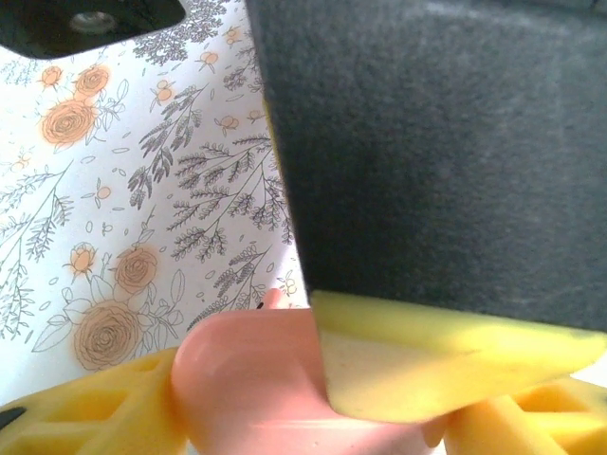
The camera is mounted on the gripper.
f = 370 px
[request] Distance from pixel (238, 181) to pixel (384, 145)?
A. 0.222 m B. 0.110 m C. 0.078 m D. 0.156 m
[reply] A
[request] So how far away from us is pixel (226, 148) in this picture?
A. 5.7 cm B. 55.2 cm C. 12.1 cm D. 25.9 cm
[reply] D
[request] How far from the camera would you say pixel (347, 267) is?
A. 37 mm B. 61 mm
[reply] A
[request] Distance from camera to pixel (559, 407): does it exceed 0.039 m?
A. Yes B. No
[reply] A
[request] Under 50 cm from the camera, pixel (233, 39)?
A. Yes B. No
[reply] A
